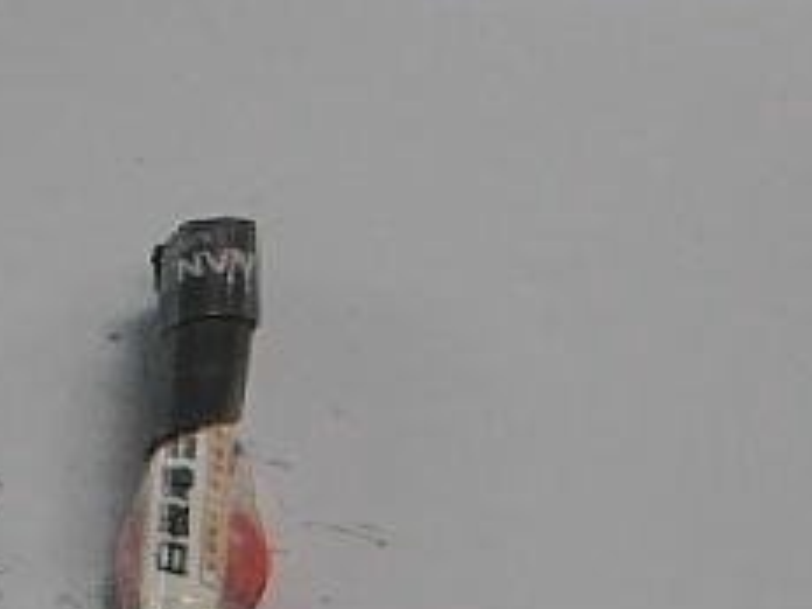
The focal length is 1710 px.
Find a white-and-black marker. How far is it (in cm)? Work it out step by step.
Position in the image: (204, 271)
Edges: (137, 549), (224, 555)
Apparent size = √((224 − 137)² + (555 − 549)²) = 87 px
True size ≈ 1.6 cm
Depth = focal length × true size ÷ apparent size = 1710 × 1.6 ÷ 87 = 31.4 cm
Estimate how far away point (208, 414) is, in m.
0.312
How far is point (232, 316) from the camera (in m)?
0.316
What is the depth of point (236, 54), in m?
0.354
